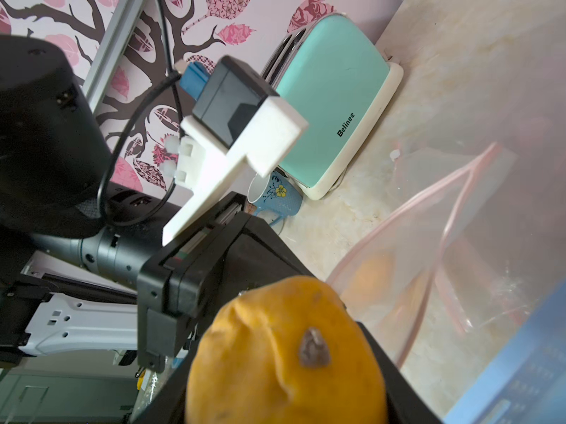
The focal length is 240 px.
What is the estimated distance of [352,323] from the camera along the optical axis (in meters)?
0.074

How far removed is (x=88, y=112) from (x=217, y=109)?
3.03 inches

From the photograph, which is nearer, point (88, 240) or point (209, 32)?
point (88, 240)

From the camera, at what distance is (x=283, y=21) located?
51.7 cm

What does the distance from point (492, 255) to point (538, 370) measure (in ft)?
0.347

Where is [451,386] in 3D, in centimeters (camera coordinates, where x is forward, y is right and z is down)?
(22.9, 16.0, 15.4)

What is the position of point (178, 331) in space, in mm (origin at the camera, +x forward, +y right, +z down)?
(115, -49, 52)

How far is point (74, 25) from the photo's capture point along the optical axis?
410 millimetres

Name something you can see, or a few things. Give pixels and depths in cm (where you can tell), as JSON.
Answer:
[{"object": "mug", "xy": [281, 199], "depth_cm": 49.2}, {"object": "potato", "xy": [284, 360]}]

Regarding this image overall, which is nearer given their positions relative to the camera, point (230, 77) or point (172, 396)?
point (172, 396)

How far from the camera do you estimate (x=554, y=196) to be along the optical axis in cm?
22.0

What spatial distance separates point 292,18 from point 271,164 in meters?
0.566

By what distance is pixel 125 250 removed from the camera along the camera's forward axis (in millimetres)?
142

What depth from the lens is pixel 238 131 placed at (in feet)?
0.342

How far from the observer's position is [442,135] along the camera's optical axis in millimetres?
331

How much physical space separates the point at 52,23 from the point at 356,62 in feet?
1.712

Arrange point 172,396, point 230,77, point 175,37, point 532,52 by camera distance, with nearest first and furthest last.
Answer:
point 172,396 < point 230,77 < point 532,52 < point 175,37

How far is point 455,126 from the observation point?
0.321 metres
